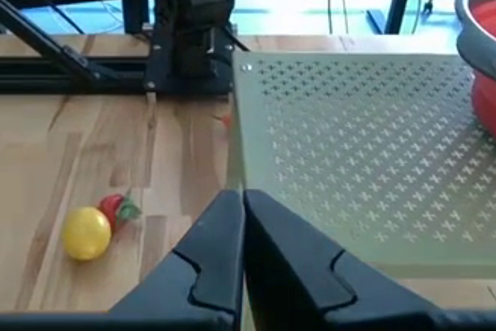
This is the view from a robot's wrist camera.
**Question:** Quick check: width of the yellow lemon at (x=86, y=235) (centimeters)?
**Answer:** Somewhere near 4.1cm.

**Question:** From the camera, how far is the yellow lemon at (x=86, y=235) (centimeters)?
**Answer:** About 41.9cm.

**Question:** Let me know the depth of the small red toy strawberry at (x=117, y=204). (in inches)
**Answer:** The small red toy strawberry at (x=117, y=204) sits about 18.0in away.

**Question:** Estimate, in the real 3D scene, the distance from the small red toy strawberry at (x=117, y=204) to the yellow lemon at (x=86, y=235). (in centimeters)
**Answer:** That's roughly 4.8cm.

